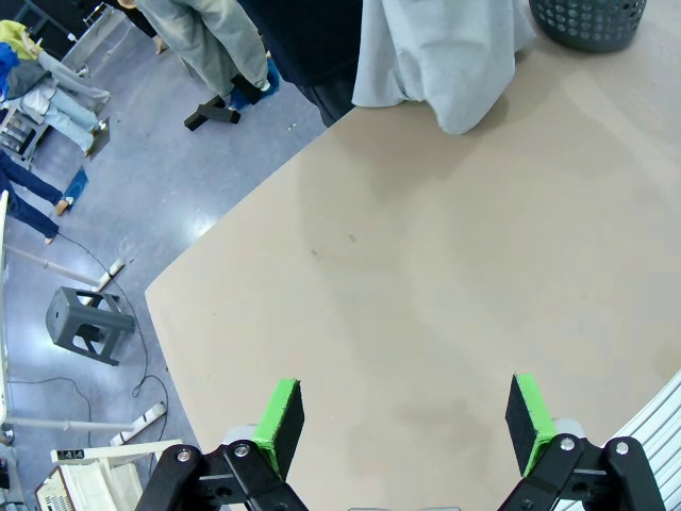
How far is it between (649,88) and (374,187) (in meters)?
0.462

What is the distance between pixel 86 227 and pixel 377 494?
109.13 inches

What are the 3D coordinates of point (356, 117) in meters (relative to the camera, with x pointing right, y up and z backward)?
(0.028, 0.224, -0.576)

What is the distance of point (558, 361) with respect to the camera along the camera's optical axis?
1.218ft

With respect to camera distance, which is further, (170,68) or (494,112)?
(170,68)

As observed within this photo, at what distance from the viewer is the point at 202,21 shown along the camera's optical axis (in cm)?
160.7

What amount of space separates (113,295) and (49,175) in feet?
7.102

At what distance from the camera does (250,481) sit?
7.9cm

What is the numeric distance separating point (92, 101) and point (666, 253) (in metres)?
3.889

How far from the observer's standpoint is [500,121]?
18.88 inches

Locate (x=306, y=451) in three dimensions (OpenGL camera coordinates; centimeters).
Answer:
(-4.2, -24.7, -45.4)

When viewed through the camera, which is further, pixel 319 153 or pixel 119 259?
pixel 119 259

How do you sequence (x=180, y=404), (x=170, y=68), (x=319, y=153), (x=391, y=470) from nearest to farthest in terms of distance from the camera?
(x=391, y=470), (x=319, y=153), (x=180, y=404), (x=170, y=68)

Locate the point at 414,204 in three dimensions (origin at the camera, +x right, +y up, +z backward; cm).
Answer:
(9.9, 7.3, -49.6)

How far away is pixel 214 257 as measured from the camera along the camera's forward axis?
60.6 centimetres

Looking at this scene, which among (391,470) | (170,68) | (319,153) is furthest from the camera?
(170,68)

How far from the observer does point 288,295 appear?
1.739ft

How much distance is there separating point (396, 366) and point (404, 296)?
0.283 feet

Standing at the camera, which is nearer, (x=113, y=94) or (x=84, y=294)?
(x=84, y=294)

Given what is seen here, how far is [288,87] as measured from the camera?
192.8 cm

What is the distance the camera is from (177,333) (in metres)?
0.593

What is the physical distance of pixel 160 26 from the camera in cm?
148.7

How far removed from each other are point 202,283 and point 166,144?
6.604ft
